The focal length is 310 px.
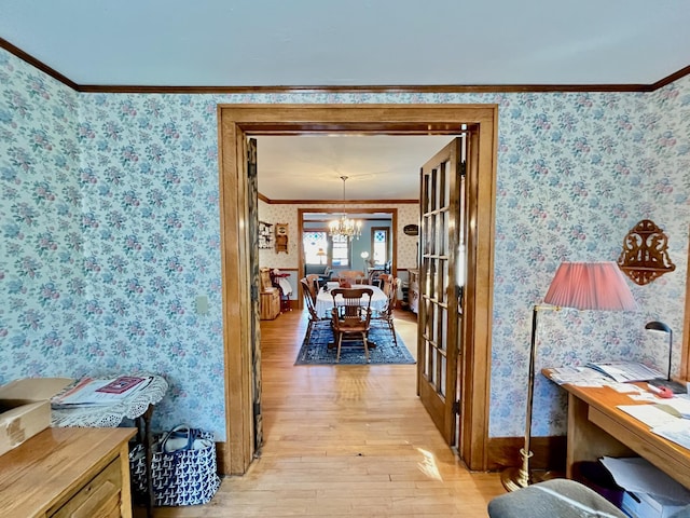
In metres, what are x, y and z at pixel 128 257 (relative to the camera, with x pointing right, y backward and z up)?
(-1.32, -1.88, 0.01)

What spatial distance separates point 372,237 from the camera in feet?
39.0

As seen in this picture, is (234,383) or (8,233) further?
(234,383)

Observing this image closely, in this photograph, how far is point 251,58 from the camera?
1.57 m

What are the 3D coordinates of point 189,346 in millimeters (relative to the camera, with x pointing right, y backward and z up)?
(-972, -1919, -548)

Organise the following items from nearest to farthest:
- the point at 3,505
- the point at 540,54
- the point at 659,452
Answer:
1. the point at 3,505
2. the point at 659,452
3. the point at 540,54

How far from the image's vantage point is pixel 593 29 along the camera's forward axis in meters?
1.36

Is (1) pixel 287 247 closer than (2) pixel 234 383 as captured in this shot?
No

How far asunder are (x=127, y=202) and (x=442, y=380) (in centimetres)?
250

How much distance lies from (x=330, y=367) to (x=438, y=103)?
9.72ft

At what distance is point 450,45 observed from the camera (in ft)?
4.82

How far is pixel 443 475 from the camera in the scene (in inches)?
76.3

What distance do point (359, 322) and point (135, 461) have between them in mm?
2660

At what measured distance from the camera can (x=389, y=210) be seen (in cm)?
705

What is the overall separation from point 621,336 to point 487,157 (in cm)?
141

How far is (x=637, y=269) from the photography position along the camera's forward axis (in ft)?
6.05

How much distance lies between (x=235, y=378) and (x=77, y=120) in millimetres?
1807

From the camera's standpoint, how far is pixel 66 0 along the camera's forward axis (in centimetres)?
119

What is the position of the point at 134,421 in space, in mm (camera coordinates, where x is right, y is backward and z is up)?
(-1304, -1903, -1004)

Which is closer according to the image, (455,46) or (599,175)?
(455,46)

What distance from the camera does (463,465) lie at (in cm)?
203

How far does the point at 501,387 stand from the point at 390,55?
2.05 metres

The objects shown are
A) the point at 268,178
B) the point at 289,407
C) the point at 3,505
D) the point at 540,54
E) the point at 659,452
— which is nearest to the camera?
the point at 3,505
